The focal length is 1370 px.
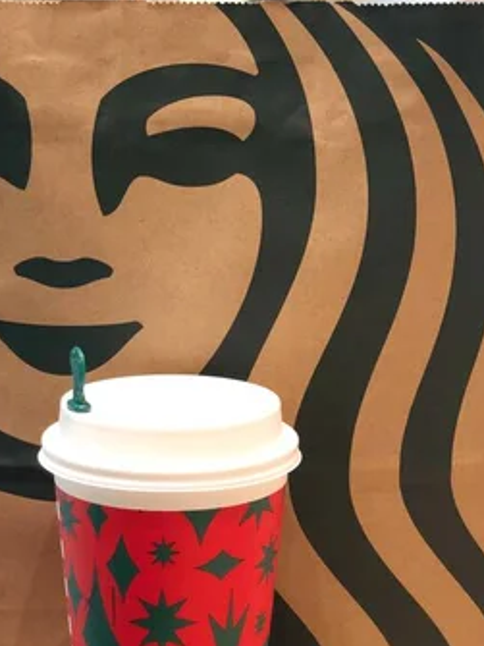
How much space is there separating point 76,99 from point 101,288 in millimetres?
92

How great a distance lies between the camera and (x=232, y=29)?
0.66 m

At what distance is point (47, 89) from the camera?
2.14 ft

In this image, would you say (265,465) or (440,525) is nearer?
(265,465)

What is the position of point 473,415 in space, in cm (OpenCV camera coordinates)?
(12, 5, 70)

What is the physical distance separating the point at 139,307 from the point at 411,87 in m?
0.17

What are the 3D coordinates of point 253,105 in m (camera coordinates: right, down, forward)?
(0.01, -0.11, 0.67)

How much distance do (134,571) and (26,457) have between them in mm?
118

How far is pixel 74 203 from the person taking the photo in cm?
66

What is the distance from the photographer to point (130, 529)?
0.58 m

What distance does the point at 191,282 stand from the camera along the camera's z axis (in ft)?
2.20

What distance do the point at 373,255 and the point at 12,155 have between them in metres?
0.18

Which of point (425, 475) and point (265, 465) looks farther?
point (425, 475)

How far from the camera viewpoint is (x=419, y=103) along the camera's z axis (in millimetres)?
679

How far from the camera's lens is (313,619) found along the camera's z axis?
0.70 m

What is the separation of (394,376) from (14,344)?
190 mm

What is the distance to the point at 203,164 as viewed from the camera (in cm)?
67

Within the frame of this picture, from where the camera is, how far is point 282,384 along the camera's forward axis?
2.24ft

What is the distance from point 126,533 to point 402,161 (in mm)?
234

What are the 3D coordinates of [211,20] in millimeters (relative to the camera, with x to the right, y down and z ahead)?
(-15, -145, 652)
